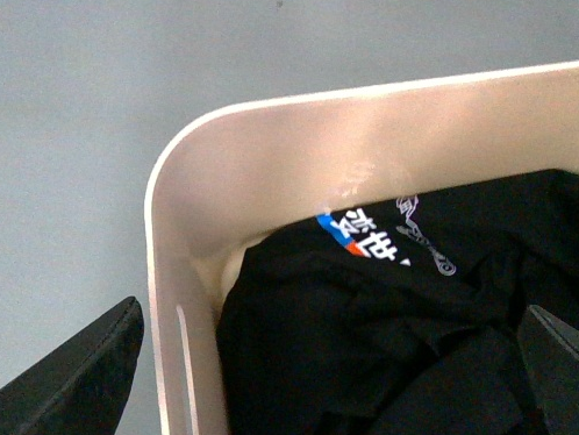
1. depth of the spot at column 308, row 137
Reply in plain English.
About 27.3 centimetres.
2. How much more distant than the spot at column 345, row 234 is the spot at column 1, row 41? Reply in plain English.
11.2 centimetres farther.
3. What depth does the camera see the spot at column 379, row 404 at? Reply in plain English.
34.5 centimetres, roughly.
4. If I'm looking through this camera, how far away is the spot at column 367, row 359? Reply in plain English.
The camera is 36.3 centimetres from the spot at column 367, row 359.
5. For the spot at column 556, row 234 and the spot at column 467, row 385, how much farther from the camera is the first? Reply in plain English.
The spot at column 556, row 234 is farther by 5.2 centimetres.
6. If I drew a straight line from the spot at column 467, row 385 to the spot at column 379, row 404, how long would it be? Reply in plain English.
About 6.5 centimetres.
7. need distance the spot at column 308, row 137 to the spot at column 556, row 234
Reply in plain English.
Close to 24.2 centimetres.
